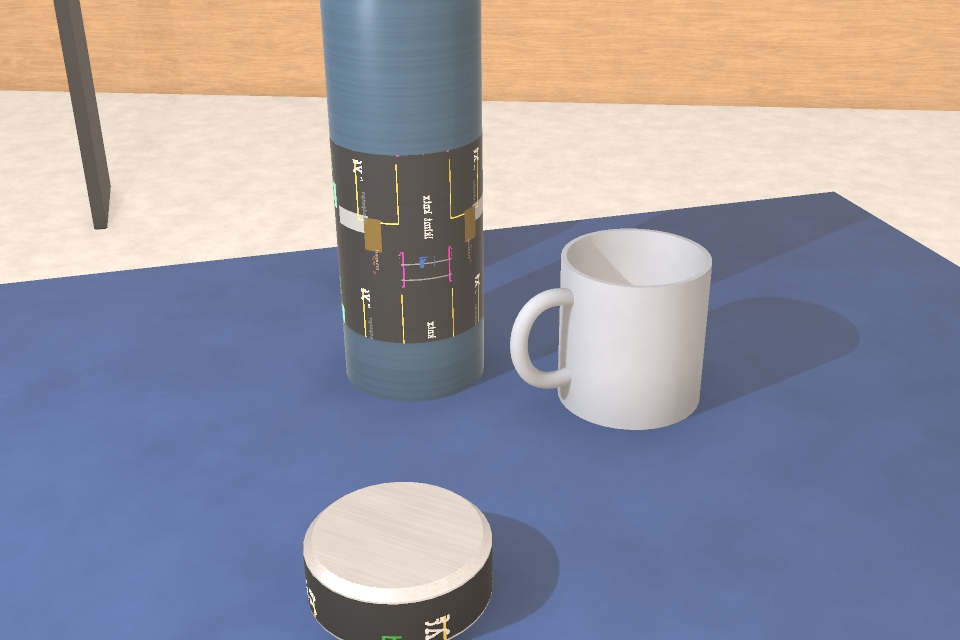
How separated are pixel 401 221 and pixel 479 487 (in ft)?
0.502

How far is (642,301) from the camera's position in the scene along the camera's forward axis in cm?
59.2

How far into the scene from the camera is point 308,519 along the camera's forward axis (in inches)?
21.86

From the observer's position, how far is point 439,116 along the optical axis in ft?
1.921

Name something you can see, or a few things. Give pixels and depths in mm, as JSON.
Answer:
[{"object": "can", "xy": [398, 564], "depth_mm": 469}]

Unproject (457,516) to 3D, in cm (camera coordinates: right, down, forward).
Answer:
(-1.0, 9.0, 49.9)

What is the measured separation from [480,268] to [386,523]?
0.677 ft

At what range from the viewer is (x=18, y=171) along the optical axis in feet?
10.035

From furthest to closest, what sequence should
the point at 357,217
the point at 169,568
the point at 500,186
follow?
the point at 500,186 > the point at 357,217 > the point at 169,568

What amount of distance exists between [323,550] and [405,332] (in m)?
0.187

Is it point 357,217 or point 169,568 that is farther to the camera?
point 357,217

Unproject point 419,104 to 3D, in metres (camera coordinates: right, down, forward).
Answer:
(-0.032, -0.114, 0.578)

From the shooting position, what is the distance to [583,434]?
625mm

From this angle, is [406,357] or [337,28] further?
[406,357]

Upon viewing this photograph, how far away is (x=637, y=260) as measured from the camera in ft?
2.200

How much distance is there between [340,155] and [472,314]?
4.90 inches

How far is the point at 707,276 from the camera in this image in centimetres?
60.9

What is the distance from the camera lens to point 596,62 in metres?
3.582
